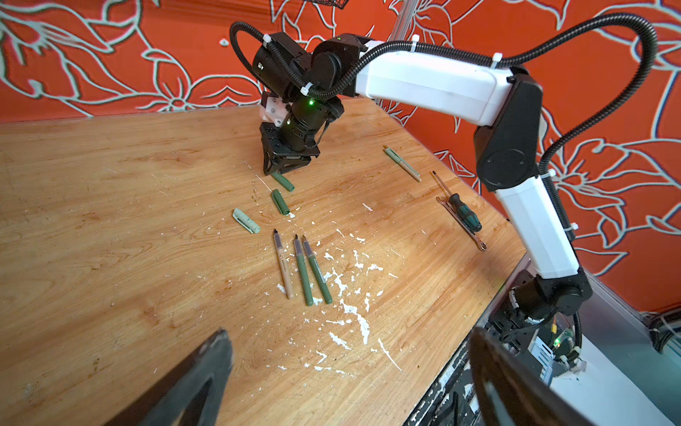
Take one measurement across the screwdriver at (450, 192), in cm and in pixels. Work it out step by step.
True span: about 20.5 cm
Endpoints: (433, 170), (479, 230)
Span in pixels = sqrt((479 - 433)^2 + (230 - 170)^2) = 76 px
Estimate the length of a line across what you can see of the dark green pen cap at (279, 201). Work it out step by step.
True span: about 5.6 cm
Endpoints: (273, 190), (286, 214)
Span in pixels = sqrt((286 - 273)^2 + (214 - 190)^2) = 27 px
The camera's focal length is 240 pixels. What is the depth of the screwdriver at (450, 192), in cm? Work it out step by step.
Depth = focal length * true span / span in pixels = 240 * 20.5 / 76 = 64.7 cm
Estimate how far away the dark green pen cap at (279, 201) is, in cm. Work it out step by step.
Depth = focal length * true span / span in pixels = 240 * 5.6 / 27 = 49.8 cm
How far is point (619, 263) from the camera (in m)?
0.599
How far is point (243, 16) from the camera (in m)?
0.548
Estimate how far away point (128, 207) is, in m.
0.386
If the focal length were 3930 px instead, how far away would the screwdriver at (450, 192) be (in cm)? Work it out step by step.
Depth = focal length * true span / span in pixels = 3930 * 20.5 / 76 = 1060.1 cm
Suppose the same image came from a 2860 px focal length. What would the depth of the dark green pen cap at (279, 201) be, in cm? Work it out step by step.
Depth = focal length * true span / span in pixels = 2860 * 5.6 / 27 = 593.2 cm
